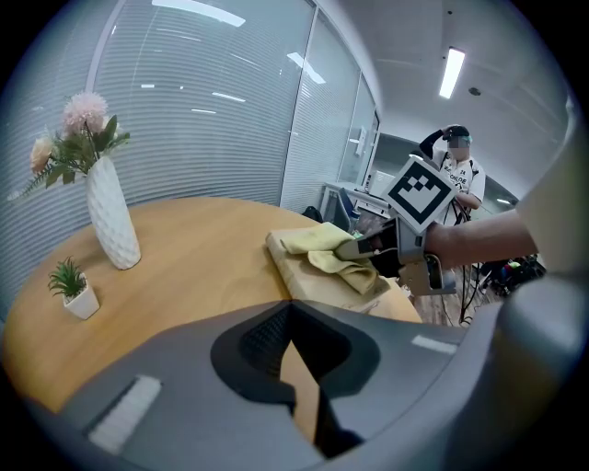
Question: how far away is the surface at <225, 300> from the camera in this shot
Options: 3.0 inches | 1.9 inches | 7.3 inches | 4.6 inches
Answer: 7.3 inches

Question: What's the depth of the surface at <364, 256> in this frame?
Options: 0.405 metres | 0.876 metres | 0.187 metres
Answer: 0.187 metres

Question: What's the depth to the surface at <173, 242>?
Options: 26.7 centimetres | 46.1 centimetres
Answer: 26.7 centimetres

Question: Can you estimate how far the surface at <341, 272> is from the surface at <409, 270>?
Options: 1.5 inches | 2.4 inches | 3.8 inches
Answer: 3.8 inches

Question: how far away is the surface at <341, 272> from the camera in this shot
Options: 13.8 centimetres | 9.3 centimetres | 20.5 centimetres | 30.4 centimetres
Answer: 20.5 centimetres

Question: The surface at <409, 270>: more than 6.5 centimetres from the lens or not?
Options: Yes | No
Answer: Yes

